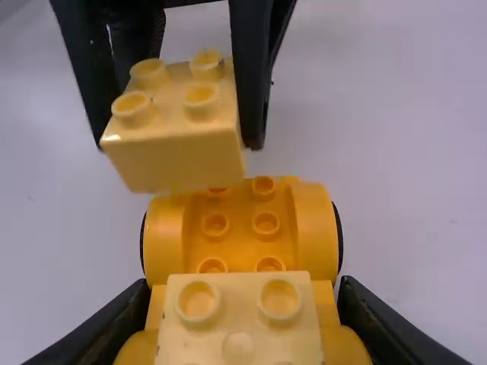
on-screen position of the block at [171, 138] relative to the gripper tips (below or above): above
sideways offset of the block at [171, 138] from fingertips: 0.7 inches to the left
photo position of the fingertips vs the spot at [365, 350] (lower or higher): higher
